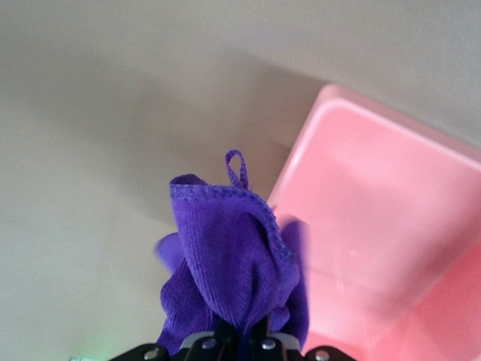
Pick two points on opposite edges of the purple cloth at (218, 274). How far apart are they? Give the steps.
Actual size ≈ 5.8 cm
Edge pixels: (170, 276), (302, 273)
Apparent size = √((302 − 170)² + (276 − 273)²) = 132 px
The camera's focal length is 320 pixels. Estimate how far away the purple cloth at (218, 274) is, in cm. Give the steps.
Depth = focal length × actual size ÷ apparent size = 320 × 5.8 ÷ 132 = 14.1 cm
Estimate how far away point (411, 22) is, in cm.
24.8
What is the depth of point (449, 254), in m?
0.35
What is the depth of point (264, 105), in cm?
29.4
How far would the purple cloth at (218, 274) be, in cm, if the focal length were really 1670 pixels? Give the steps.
Depth = focal length × actual size ÷ apparent size = 1670 × 5.8 ÷ 132 = 73.4 cm
